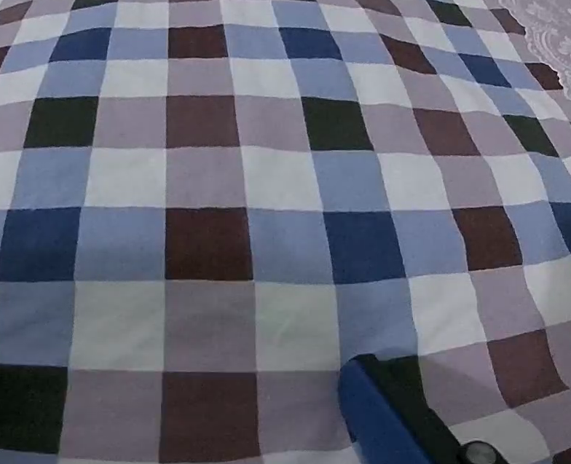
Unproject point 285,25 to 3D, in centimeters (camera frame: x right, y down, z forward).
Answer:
(0.3, -7.0, 14.2)

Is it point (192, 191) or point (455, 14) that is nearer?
point (192, 191)

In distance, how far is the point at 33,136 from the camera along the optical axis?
0.331 feet

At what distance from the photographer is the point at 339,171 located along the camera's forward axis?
109mm

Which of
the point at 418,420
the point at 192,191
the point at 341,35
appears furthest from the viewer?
the point at 341,35

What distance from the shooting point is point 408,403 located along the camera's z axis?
8.1cm

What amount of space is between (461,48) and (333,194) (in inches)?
3.82

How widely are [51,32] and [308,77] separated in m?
0.091

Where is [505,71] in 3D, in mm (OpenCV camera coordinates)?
(89, -59, 152)

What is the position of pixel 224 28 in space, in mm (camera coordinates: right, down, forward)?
(-17, -67, 137)

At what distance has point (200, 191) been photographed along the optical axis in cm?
9.9

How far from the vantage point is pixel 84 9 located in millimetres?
140

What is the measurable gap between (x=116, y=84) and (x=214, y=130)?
3.4 centimetres

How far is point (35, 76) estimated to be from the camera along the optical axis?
0.115m

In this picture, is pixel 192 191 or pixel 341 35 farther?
pixel 341 35

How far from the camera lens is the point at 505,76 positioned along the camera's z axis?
14.9cm

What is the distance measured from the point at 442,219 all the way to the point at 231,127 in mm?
57

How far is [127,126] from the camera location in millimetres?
106

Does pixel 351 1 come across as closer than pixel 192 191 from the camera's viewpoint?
No

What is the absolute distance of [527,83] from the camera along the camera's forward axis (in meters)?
0.151

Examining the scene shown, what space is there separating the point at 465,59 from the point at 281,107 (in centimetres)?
8.2

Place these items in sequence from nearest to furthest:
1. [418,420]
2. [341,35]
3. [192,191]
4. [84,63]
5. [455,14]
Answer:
[418,420] → [192,191] → [84,63] → [341,35] → [455,14]

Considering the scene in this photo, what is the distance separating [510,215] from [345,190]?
4.9 cm
